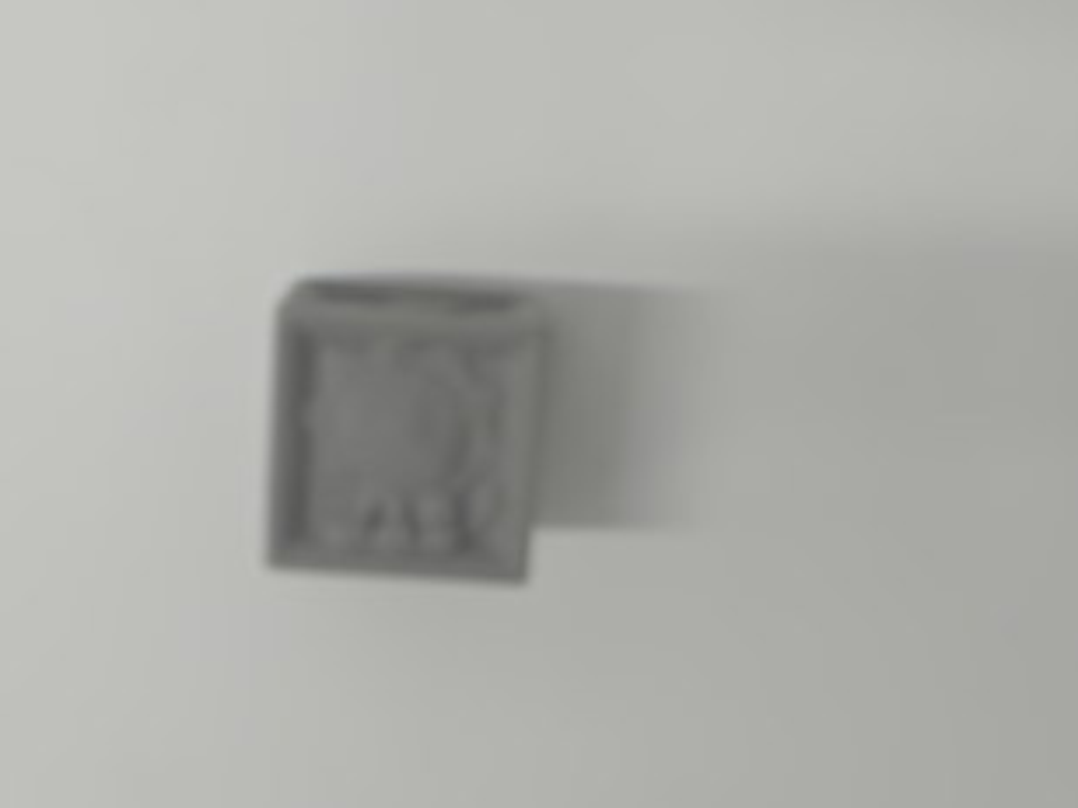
- camera depth of the grey cube (cm): 35.0
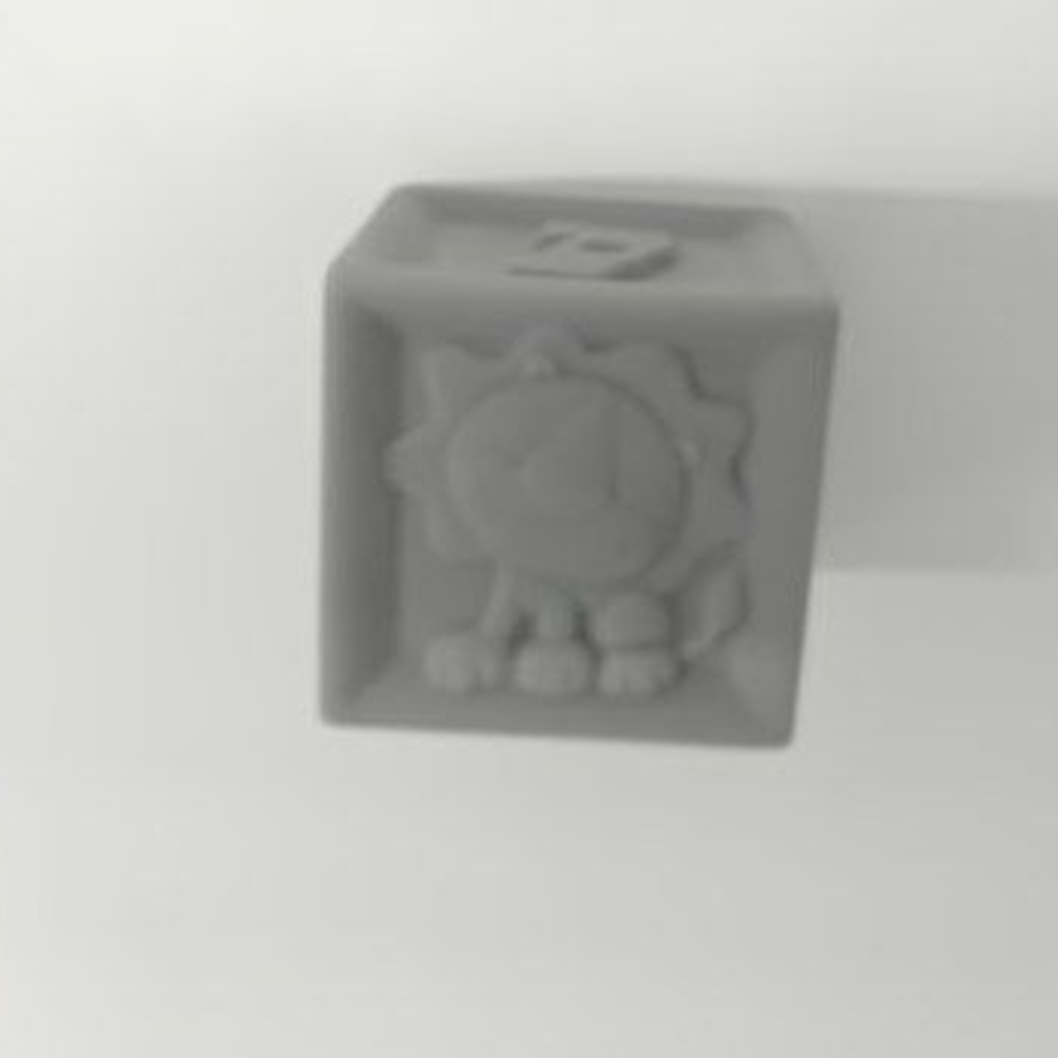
- camera depth of the grey cube (cm): 16.3
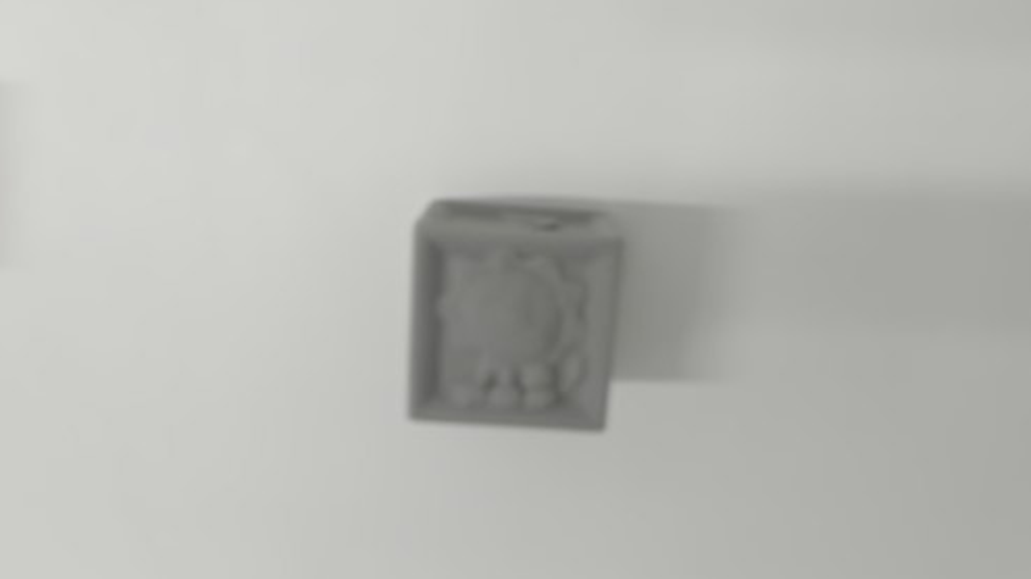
- camera depth of the grey cube (cm): 27.4
